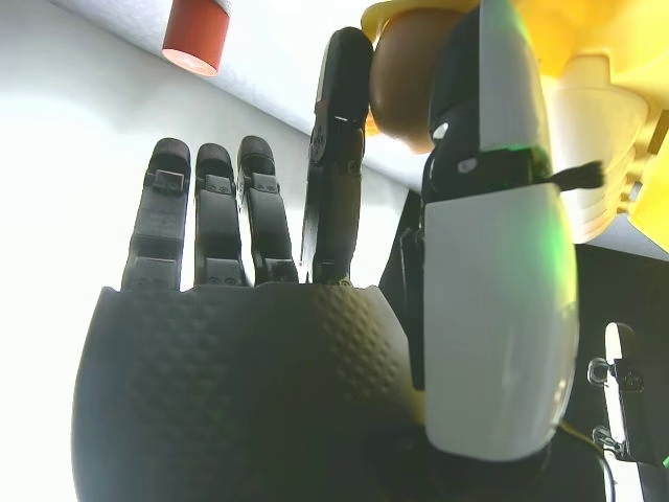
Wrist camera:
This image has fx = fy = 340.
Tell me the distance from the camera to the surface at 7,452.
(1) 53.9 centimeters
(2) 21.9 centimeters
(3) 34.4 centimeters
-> 3
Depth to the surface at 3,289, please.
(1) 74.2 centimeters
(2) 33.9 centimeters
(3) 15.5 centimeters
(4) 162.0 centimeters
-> 2
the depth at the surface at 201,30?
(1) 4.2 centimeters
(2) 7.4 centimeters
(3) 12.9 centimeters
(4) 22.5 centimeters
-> 4
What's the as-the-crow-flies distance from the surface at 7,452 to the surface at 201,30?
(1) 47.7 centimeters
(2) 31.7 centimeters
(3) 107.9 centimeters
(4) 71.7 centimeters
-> 1
